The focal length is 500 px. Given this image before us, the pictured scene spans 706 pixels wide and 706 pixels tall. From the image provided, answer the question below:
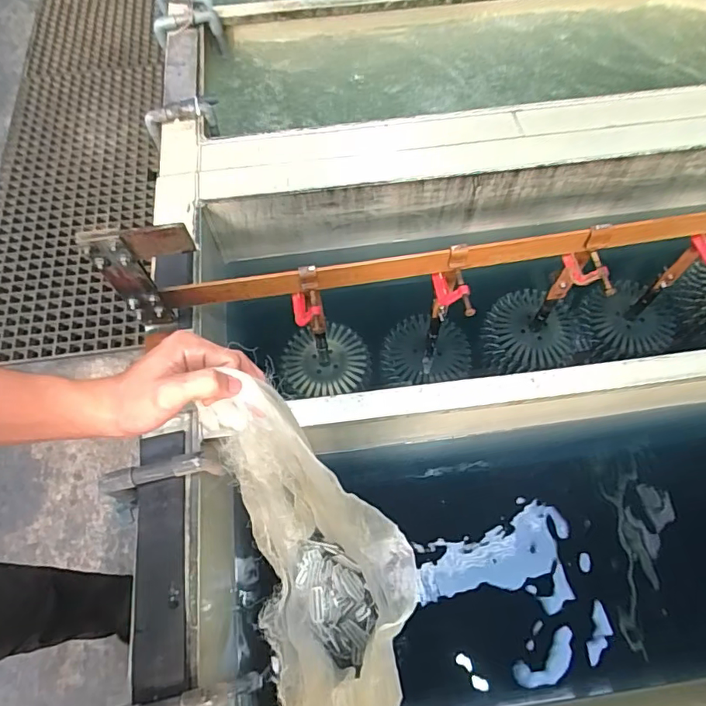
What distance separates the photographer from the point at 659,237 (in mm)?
915

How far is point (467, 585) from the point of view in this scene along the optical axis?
3.290 ft

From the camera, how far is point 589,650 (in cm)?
91.6

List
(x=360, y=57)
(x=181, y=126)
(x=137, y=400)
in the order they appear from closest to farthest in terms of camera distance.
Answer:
(x=137, y=400) → (x=181, y=126) → (x=360, y=57)

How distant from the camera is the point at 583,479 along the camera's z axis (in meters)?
1.07

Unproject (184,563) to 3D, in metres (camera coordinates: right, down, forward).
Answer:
(-0.258, 0.322, 0.768)

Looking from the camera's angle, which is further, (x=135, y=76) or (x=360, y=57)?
(x=135, y=76)

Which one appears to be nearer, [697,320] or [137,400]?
[137,400]

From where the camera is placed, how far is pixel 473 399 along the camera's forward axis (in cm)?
86.8

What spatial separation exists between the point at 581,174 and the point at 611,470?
653mm

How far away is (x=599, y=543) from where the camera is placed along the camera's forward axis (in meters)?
0.97

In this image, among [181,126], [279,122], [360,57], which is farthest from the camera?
[360,57]

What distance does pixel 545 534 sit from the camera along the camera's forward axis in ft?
3.36

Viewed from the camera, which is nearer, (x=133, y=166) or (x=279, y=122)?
(x=279, y=122)

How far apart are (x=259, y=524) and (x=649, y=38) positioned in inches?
62.88

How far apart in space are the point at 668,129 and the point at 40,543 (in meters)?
1.72

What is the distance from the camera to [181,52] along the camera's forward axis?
129.5cm

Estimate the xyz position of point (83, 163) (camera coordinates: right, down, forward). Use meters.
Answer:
(-0.975, -0.686, 1.820)

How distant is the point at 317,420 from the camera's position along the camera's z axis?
0.87 metres

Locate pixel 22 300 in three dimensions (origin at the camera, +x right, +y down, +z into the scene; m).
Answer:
(-0.988, -0.157, 1.505)

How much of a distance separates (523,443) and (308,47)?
1.26 meters

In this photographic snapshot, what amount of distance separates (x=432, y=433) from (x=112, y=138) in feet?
5.29

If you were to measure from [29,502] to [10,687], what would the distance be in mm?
392
